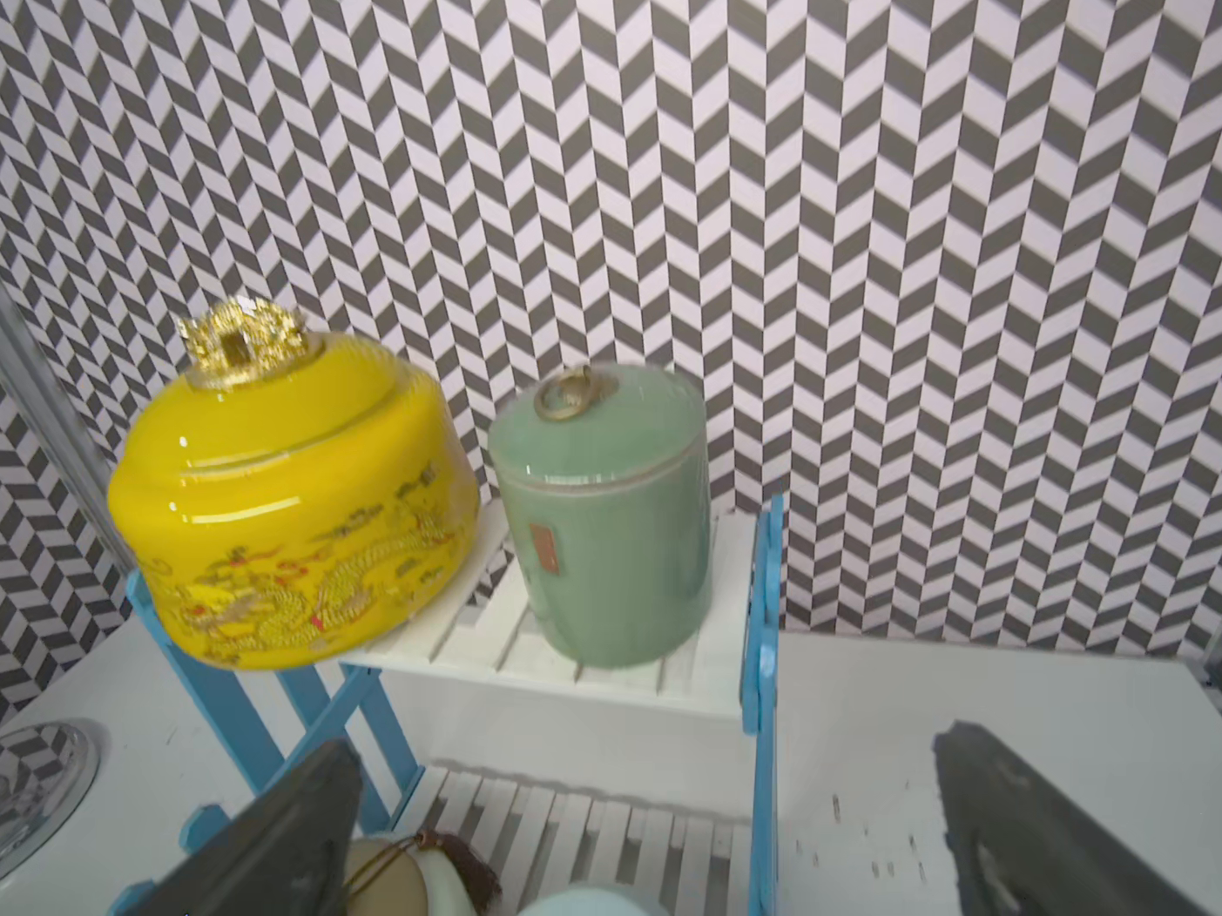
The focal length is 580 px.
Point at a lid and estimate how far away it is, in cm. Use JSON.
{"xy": [607, 420], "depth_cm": 19.4}
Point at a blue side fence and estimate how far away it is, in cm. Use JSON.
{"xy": [230, 722], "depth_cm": 33.3}
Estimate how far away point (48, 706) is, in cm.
60.6
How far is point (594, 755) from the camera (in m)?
0.49
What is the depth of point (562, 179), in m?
0.45
